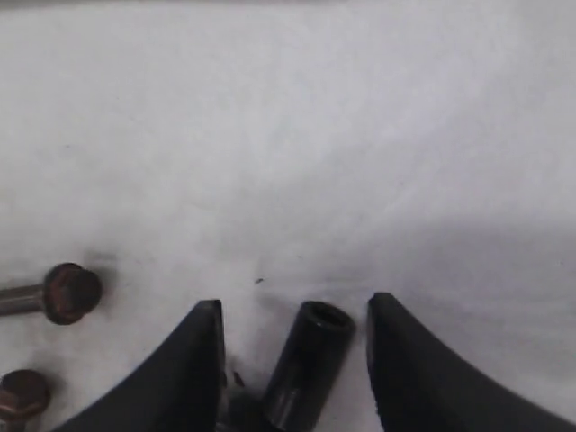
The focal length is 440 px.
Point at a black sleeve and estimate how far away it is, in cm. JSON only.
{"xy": [310, 364], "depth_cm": 12.7}
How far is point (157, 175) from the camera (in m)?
0.149
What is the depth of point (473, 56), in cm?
12.8
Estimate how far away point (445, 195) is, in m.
0.130
